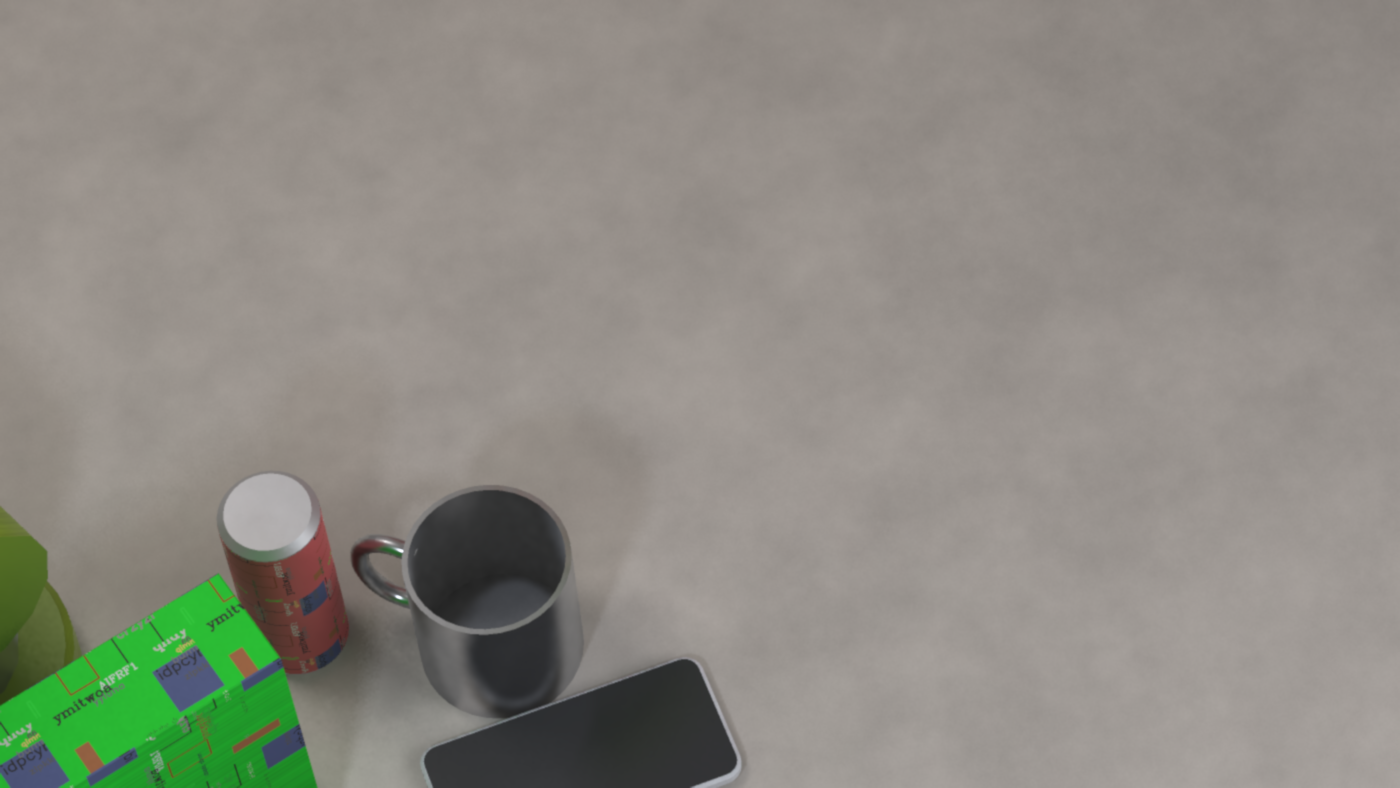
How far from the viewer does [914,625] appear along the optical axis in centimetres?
214.0

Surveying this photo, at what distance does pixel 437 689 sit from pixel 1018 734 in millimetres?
308

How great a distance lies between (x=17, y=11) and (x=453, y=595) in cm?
48.4

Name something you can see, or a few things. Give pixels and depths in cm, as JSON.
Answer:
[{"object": "phone", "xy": [601, 739], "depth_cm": 210.4}]

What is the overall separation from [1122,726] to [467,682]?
13.54 inches

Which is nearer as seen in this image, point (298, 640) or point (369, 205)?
point (298, 640)

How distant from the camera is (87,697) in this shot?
1904 millimetres

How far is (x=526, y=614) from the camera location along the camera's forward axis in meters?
2.15

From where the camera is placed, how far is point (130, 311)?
89.10 inches

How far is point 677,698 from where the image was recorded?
211.4 cm

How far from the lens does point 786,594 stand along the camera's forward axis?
2.15 metres

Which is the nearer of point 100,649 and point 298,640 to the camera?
point 100,649

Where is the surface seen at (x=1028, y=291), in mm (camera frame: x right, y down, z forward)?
(184, -57, 2245)

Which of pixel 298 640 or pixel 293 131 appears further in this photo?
pixel 293 131

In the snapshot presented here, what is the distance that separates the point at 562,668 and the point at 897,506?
21.0cm

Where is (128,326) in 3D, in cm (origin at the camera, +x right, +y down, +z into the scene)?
(-32.2, -3.8, 225.8)

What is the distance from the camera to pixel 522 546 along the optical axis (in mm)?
2131

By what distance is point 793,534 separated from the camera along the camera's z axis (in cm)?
217.2
